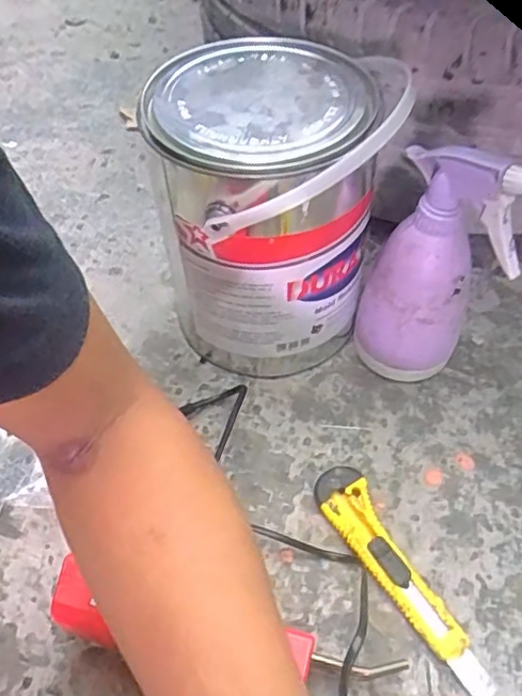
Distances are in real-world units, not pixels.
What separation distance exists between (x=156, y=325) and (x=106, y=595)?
32.9 centimetres

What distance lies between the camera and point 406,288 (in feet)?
1.495

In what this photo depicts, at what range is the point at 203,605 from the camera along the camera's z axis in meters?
0.255

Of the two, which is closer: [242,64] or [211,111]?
[211,111]

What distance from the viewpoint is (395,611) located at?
16.23 inches

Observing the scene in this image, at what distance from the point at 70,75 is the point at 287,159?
1.927ft

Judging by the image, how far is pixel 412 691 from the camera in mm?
381

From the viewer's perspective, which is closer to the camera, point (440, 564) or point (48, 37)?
point (440, 564)

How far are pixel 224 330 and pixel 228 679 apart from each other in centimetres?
28.6

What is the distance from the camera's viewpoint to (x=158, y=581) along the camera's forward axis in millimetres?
261

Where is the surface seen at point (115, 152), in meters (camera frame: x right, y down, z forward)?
(-0.172, -0.232, 0.737)

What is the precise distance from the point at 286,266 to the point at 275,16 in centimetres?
24.3

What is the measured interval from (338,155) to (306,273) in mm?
91

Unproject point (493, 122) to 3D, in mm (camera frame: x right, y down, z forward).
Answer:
(191, -185, 507)

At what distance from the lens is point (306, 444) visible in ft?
1.623

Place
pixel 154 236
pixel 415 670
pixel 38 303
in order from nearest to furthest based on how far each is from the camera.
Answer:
pixel 38 303 < pixel 415 670 < pixel 154 236

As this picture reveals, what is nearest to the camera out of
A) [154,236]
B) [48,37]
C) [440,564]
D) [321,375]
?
[440,564]

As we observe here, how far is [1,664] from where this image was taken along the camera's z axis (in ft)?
1.326

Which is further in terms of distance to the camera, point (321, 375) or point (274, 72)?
point (321, 375)

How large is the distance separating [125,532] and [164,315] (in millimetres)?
329

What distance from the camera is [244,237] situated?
409mm

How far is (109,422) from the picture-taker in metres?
0.277

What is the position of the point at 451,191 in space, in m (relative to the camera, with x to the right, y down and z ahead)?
(0.126, -0.104, 0.412)
